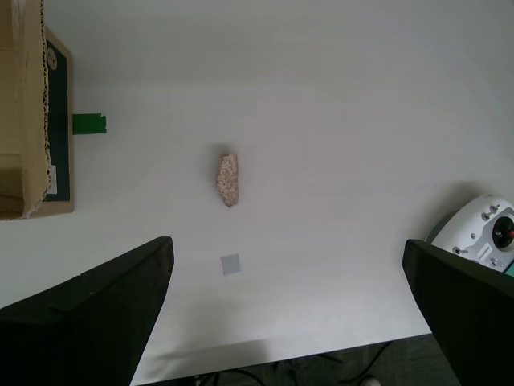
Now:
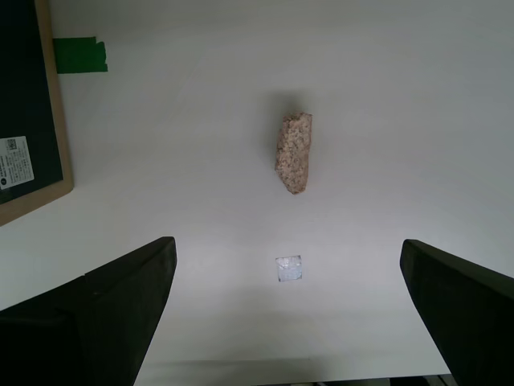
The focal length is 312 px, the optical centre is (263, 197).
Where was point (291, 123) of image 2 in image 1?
[223, 158]
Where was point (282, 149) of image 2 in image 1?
[219, 174]
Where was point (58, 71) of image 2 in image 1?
[73, 133]
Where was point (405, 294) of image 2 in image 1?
[317, 280]
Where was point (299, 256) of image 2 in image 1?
[237, 254]
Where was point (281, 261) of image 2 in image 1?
[224, 259]
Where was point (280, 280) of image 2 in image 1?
[225, 274]
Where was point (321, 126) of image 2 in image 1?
[245, 164]
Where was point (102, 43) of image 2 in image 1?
[104, 116]
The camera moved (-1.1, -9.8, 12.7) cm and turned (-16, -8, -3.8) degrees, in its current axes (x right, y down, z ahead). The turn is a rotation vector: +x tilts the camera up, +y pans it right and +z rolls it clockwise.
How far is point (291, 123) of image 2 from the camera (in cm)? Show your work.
Match in image 1: (223, 158)
Lens distortion: small
With the camera's turn undone = (223, 158) rotated by (16, 8, 3.8) degrees = (272, 63)
Disparity in y = 63 - 123 = -60 px
Pixels from centre = 63 - 197 = -134 px
Depth = (focal length * move down - pixels from centre * move ahead) / disparity = (312 * (-9.8) - (-134) * 12.7) / (-60) = (-3057.6 - (-1701.8)) / (-60) = -1355.8 / (-60) = 22.6 cm
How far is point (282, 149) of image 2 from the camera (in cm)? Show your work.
Match in image 1: (219, 174)
Lens distortion: small
With the camera's turn undone = (219, 174) rotated by (16, 8, 3.8) degrees = (266, 81)
Disparity in y = 81 - 149 = -68 px
Pixels from centre = 81 - 197 = -116 px
Depth = (focal length * move down - pixels from centre * move ahead) / disparity = (312 * (-9.8) - (-116) * 12.7) / (-68) = (-3057.6 - (-1473.2)) / (-68) = -1584.4 / (-68) = 23.3 cm
